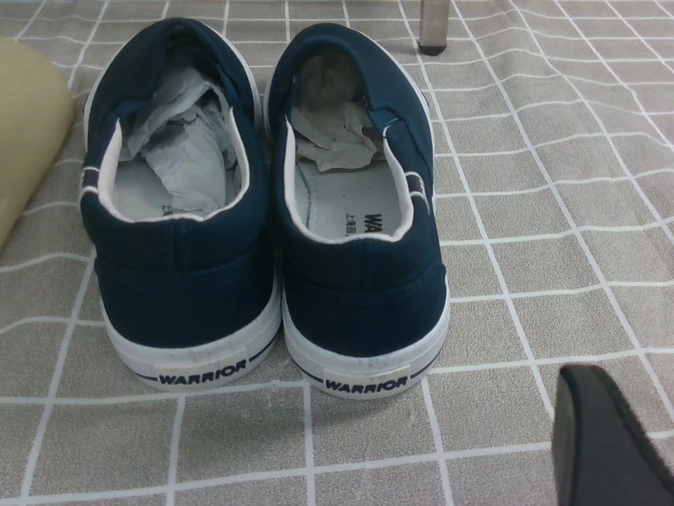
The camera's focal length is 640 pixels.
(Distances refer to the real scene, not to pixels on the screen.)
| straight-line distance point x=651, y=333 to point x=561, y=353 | 4.6 cm |
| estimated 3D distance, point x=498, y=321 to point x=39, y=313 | 20.4 cm |
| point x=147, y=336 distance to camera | 24.2 cm |
